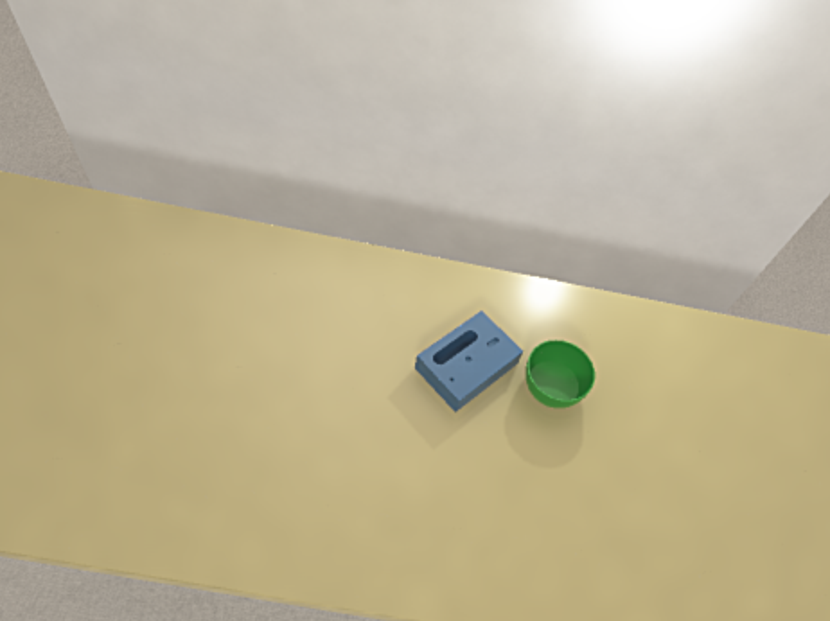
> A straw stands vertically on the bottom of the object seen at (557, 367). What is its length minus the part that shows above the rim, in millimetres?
45
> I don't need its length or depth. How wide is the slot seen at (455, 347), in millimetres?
21
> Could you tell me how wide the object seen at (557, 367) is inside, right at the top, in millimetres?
100
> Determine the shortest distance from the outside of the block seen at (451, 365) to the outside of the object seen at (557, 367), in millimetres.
12
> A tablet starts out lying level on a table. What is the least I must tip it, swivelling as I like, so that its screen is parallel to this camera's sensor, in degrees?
34
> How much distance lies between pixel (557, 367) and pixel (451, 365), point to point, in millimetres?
178
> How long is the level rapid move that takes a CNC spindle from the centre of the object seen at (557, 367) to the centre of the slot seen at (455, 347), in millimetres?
161
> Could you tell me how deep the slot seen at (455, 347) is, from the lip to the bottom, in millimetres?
34
